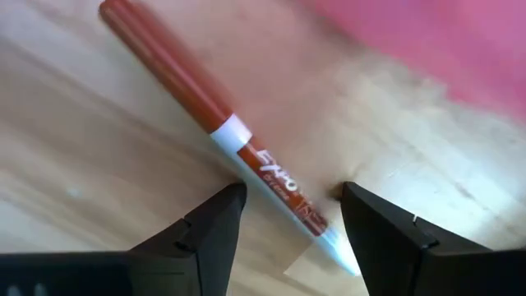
- Wrist camera up/down from the tool axis toward the red marker near [205, 107]: Up
- the pink bin near [445, 49] offset from gripper (L/R): Right: 0.045 m
- up-down alignment to the pink bin near [445, 49], tool frame: Up: 0.056 m
- the red marker near [205, 107] side relative to gripper (left/right): Left
